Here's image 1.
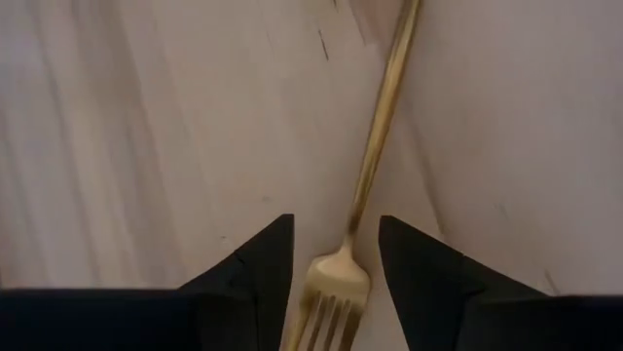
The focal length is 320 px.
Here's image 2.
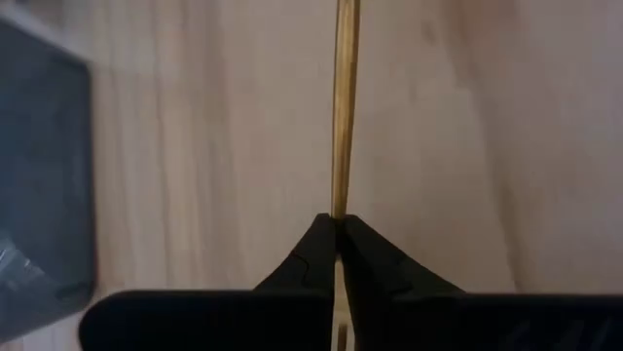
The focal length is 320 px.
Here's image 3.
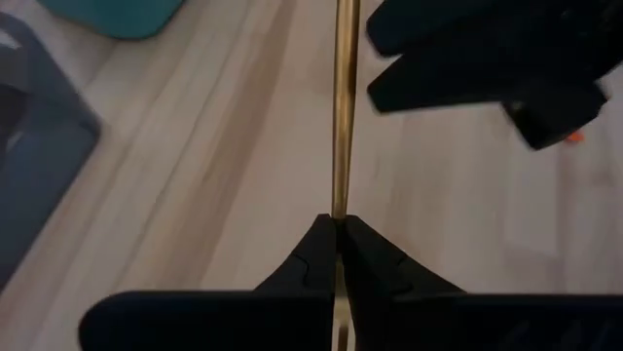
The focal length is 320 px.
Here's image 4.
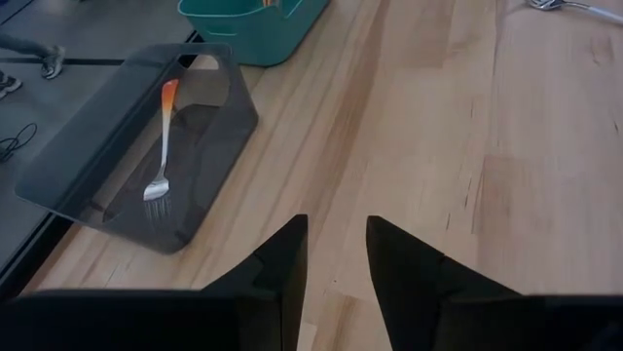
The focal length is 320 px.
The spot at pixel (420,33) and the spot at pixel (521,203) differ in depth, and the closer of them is the spot at pixel (521,203).
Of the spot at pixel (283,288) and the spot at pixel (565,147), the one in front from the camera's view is the spot at pixel (283,288).
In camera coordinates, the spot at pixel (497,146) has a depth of 257 mm.
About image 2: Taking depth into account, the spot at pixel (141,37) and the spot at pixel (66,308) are 171 mm apart.
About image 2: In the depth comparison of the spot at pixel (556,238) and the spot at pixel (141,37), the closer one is the spot at pixel (556,238).
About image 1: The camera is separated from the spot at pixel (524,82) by 120 mm.
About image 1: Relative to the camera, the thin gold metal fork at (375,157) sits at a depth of 130 mm.
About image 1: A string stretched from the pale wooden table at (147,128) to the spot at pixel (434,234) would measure 140 mm.
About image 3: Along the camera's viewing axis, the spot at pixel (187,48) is 270 mm out.
